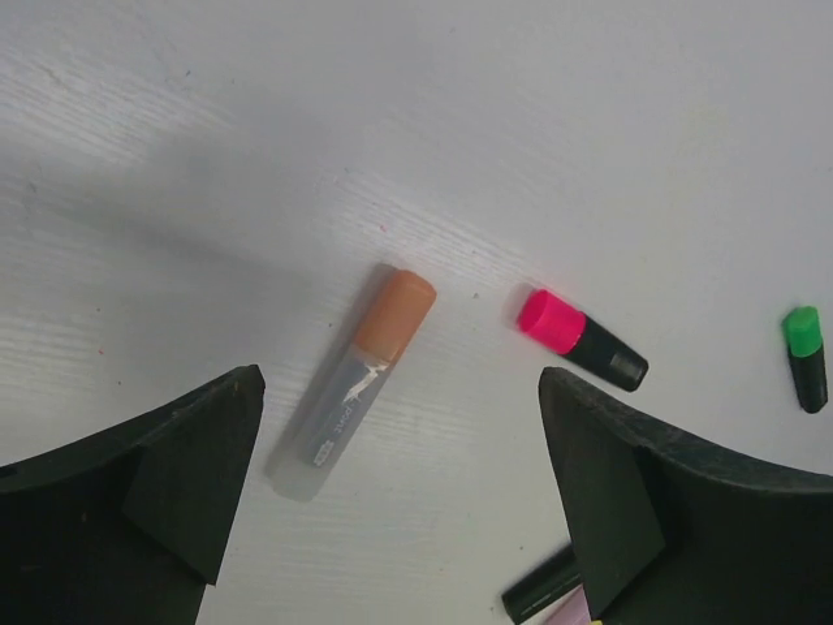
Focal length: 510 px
Operator: Report the distance the orange-capped pale pen seen at (354,383) lies ahead of the fingertips along the gripper's heading. I need it in centimeters. Leave out the unit.
Robot: 4.5
Operator: Is the arm lined up on the orange-capped pale pen seen at (354,383), give or take 5 cm? (Y/N)
Robot: N.
